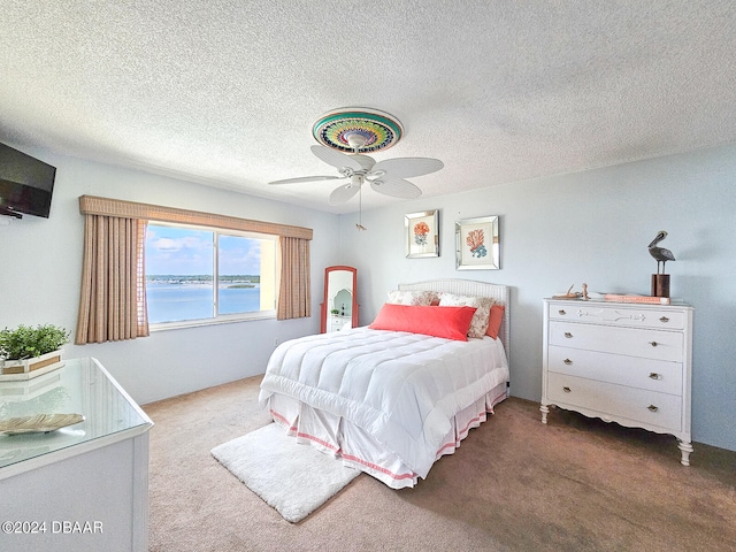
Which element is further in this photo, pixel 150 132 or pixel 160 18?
pixel 150 132

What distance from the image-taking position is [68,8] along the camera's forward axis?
4.13 ft

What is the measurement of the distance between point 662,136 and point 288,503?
3.54 m

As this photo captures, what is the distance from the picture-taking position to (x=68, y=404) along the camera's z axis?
3.81 ft

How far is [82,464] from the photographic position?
35.1 inches

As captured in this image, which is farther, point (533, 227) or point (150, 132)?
point (533, 227)

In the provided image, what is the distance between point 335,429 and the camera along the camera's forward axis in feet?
7.41

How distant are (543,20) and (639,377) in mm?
2491

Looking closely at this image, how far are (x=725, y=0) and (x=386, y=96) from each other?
1393 millimetres

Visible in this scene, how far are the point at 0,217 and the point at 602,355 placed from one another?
15.9ft

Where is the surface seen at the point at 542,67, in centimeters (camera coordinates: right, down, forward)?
(87, -104, 158)

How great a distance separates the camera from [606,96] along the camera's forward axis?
1814 mm

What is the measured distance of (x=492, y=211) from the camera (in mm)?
3660

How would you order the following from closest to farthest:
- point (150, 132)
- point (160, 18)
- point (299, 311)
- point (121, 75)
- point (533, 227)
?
1. point (160, 18)
2. point (121, 75)
3. point (150, 132)
4. point (533, 227)
5. point (299, 311)

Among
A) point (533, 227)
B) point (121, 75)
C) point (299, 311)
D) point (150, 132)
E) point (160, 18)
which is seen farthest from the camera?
point (299, 311)

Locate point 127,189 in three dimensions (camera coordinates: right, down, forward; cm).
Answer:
(-236, -85, 310)

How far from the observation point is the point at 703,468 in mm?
2164

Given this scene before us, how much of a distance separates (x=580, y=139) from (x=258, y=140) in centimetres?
247

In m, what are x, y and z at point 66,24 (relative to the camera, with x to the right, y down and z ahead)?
(-1.28, -1.06, 1.34)

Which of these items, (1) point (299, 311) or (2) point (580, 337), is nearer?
(2) point (580, 337)

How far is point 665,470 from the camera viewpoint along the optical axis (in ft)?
6.95

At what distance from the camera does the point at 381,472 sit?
78.8 inches

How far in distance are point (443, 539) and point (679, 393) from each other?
2003mm
